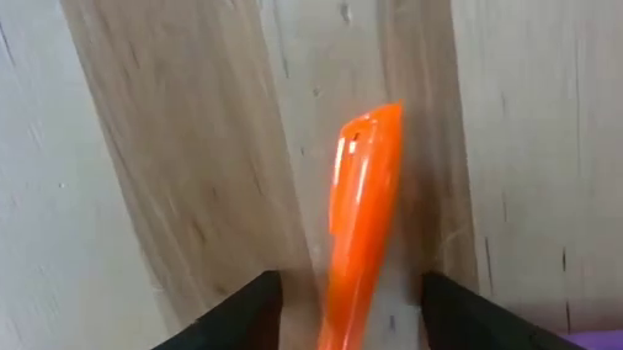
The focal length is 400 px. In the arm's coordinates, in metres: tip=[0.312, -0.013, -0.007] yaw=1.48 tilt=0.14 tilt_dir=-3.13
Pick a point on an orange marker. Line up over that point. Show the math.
Orange marker: at (355, 266)
Where the gripper would land: (359, 296)
Gap right in the image ≈ -0.002 m
Gap up in the image ≈ 0.014 m
Image right, in the arm's axes = (cos(yaw), sin(yaw)) = (cos(1.48), sin(1.48)) = (0.091, 0.996)
Image up, in the arm's axes = (-sin(yaw), cos(yaw)) = (-0.996, 0.091)
Move = gap right × image right + gap up × image up = -0.002 × (0.091, 0.996) + 0.014 × (-0.996, 0.091) = (-0.014, -0.001) m
New position = tip + move = (0.312, -0.013) + (-0.014, -0.001) = (0.298, -0.014) m
Distance to move = √((-0.014)² + (-0.001)²) = 0.014 m
Lined up already (within 0.02 m)? 0.014 < 0.02, so yes
